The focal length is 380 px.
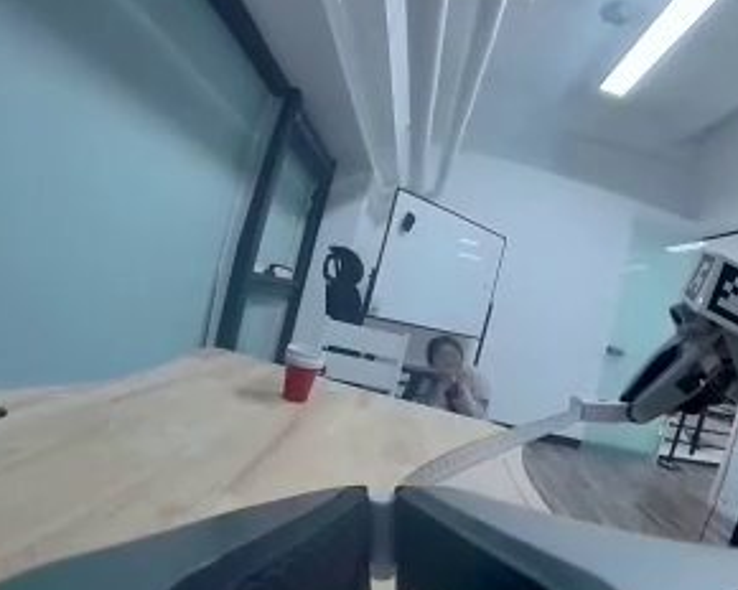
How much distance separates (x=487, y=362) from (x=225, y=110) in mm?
2887

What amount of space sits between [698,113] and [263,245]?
3.774 metres

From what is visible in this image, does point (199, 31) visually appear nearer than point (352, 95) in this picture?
Yes

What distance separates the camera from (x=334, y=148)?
2273 millimetres

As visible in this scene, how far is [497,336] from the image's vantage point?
332.0cm

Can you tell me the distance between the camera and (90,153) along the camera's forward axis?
0.778 metres

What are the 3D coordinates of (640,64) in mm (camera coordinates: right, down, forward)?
(1727, -1503, 1926)

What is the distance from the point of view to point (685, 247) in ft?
10.478

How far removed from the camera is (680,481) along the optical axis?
281.6 cm

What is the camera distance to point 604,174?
328.4 cm

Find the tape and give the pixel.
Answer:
[507, 438]

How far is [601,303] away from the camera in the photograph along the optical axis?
3265 mm

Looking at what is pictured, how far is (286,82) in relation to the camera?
1.535 m

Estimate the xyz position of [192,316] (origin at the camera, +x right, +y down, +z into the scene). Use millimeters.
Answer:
(-705, 85, 1459)

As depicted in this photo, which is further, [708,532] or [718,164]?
[718,164]

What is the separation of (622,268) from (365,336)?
9.916 ft

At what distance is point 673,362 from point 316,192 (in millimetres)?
2382

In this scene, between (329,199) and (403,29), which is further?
(329,199)
